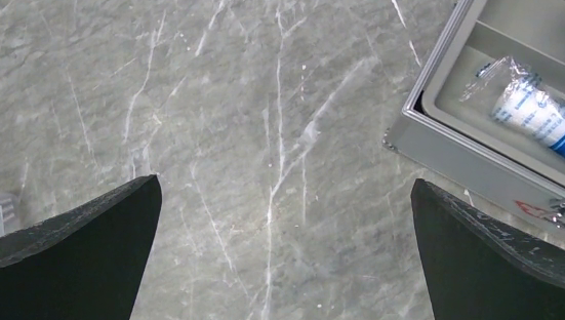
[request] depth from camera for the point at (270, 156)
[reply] roughly 39.7 cm
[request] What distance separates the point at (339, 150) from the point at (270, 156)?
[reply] roughly 6.2 cm
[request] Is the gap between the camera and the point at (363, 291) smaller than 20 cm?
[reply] no
